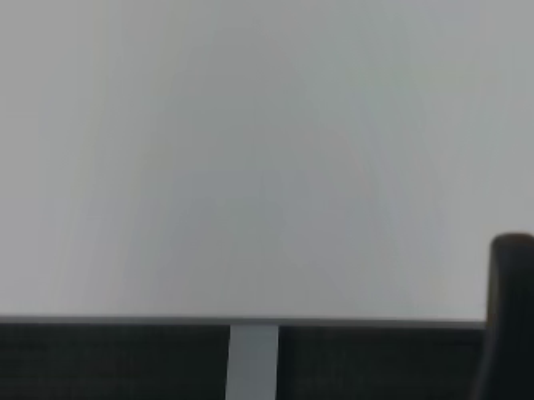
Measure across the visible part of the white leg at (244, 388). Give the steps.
Real size ≈ 6.1 cm
Edge pixels: (226, 388), (275, 390)
Size in the image = √((275 - 226)² + (390 - 388)²) = 49 px
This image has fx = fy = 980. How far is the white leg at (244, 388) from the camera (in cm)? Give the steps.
Distance from the camera = focal length · real size / size in the image = 980 · 6.1 / 49 = 122.0 cm
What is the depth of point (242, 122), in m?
0.505
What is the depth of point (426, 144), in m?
0.499
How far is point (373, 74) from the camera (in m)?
0.516
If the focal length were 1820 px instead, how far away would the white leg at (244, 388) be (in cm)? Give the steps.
Distance from the camera = focal length · real size / size in the image = 1820 · 6.1 / 49 = 226.6 cm
